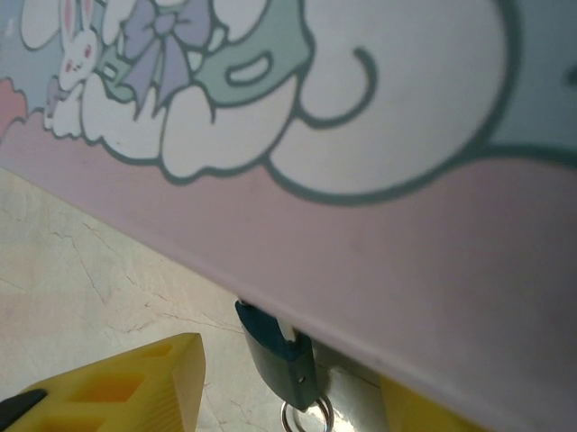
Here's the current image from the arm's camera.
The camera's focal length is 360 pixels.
[request] Can you tell how far pixel (341, 259) is from the camera (centimetres)? A rough figure will do. Tell me briefly.
[reply] Roughly 3 cm.
[request] From this vantage point, how far off is pixel (13, 51) (centimetres)? A rough figure will do. Answer in a sentence.
[reply] It's about 8 cm away.
[request] How far are pixel (13, 51) and pixel (341, 259) from each other (centimetres)? A rough figure will do. Tell me briefly.
[reply] 9 cm
